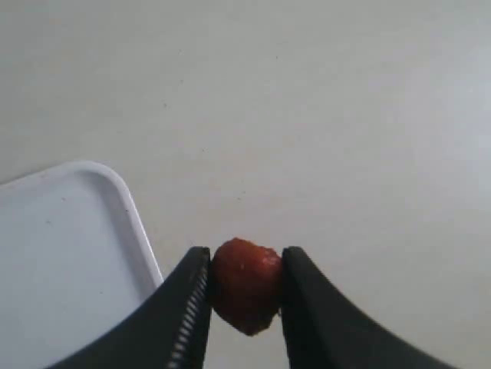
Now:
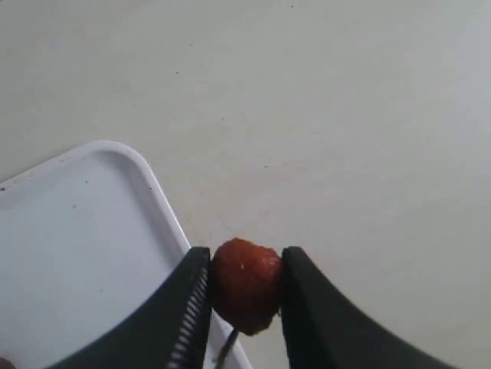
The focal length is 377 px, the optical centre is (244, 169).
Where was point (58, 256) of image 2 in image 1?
[26, 271]
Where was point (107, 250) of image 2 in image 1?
[76, 268]
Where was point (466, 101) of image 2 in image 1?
[423, 155]
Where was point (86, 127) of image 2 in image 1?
[69, 146]
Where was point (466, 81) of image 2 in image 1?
[423, 138]
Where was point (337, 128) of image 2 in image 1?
[307, 169]
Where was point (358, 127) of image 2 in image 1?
[326, 170]
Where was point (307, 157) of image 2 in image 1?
[277, 194]
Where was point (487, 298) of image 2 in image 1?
[432, 339]
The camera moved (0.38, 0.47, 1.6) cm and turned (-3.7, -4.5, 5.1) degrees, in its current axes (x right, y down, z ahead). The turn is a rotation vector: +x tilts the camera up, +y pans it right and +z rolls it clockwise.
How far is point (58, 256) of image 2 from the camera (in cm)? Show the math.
Same point in image 1: (26, 271)
Lens distortion: small
Without the rotation = (26, 271) rotated by (3.7, 4.5, -5.1) degrees = (75, 258)
Parallax in x = 75 - 58 = 17 px
Pixels from centre = 75 - 244 = -169 px
Depth = (focal length * move right - pixels from centre * move ahead) / parallax = (377 * 0.38 - (-169) * 1.6) / 17 = (143.26 - (-270.4)) / 17 = 413.66 / 17 = 24.3 cm
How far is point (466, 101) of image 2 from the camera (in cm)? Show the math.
Same point in image 1: (423, 155)
Lens distortion: small
Without the rotation = (423, 155) rotated by (3.7, 4.5, -5.1) degrees = (459, 111)
Parallax in y = 111 - 101 = 10 px
Pixels from centre = 111 - 169 = -58 px
Depth = (focal length * move down - pixels from centre * move ahead) / parallax = (377 * 0.47 - (-58) * 1.6) / 10 = (177.19 - (-92.8)) / 10 = 269.99 / 10 = 27.0 cm
